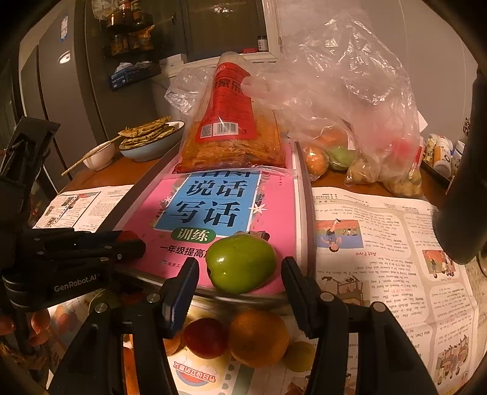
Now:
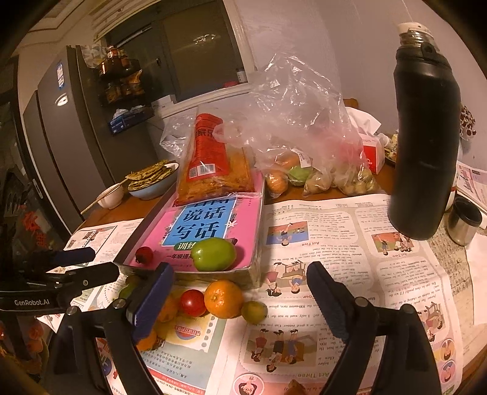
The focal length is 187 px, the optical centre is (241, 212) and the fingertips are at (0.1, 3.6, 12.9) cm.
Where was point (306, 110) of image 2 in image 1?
[370, 82]
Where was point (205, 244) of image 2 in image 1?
[234, 248]
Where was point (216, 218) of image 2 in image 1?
[234, 197]
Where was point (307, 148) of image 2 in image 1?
[362, 127]
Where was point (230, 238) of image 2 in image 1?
[258, 232]
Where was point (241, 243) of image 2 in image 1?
[276, 242]
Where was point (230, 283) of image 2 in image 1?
[270, 315]
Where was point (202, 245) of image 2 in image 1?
[228, 248]
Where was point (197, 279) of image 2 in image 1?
[211, 301]
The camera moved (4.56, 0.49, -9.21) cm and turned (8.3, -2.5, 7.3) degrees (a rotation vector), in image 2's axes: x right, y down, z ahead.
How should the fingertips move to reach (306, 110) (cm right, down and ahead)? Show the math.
In image 1: (370, 82)
Lens distortion: too large to triangulate
Depth by eye ≈ 25.3 cm
Right of the camera ≈ 10.4 cm
Down from the camera ≈ -16.4 cm
Offset = (right, down, depth) - fingertips = (10.4, -16.4, 25.3) - (0.1, 3.6, 12.9) = (10.3, -20.0, 12.4) cm
Between the fingers? no
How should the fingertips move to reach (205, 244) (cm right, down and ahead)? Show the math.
In image 1: (234, 248)
Lens distortion: small
Corrected for the turn = (234, 248) rotated by (-8.3, 2.5, -7.3) degrees = (249, 277)
Shift in x = 249 - 205 = 44 px
Pixels from centre = 249 - 241 = 8 px
Depth = (focal length · move right - pixels from centre · move ahead) / shift = (187 · 4.56 - 8 · (-9.21)) / 44 = (852.72 - (-73.68)) / 44 = 926.4 / 44 = 21.1 cm
Right of the camera ≈ -4.2 cm
Down from the camera ≈ 3.7 cm
Offset = (right, down, depth) - fingertips = (-4.2, 3.7, 21.1) - (0.1, 3.6, 12.9) = (-4.3, 0.1, 8.2) cm
Between the fingers? no
